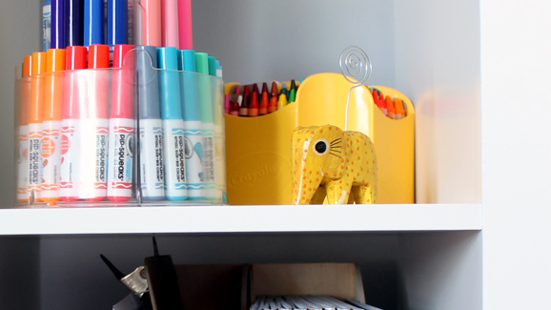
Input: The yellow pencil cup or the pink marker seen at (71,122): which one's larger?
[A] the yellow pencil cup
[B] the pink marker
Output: A
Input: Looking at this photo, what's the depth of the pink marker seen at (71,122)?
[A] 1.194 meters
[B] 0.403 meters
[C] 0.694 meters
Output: C
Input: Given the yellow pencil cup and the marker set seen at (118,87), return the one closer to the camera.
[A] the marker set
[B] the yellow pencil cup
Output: A
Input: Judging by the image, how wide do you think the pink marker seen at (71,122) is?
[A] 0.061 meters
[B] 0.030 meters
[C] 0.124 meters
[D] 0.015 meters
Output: D
